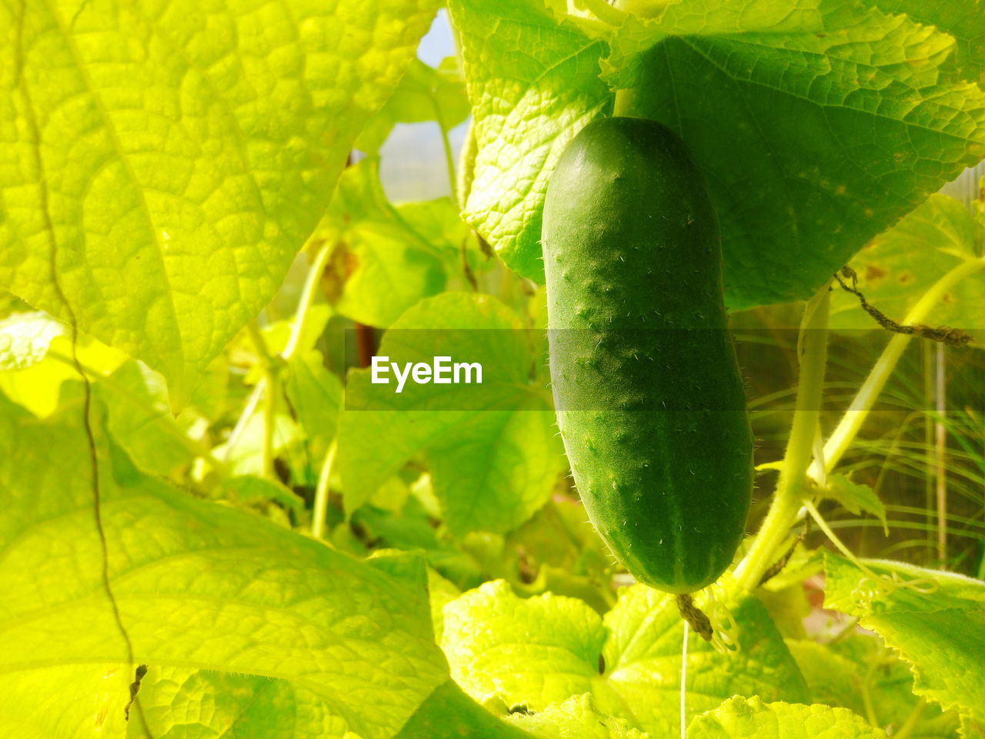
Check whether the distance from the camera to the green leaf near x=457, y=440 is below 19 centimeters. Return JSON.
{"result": false}
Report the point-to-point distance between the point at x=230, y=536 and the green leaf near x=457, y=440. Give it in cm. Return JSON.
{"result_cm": 19.1}
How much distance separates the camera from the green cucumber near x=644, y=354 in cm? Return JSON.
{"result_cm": 25.3}
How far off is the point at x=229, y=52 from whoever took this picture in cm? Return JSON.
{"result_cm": 23.3}
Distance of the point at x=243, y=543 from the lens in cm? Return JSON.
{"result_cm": 26.4}
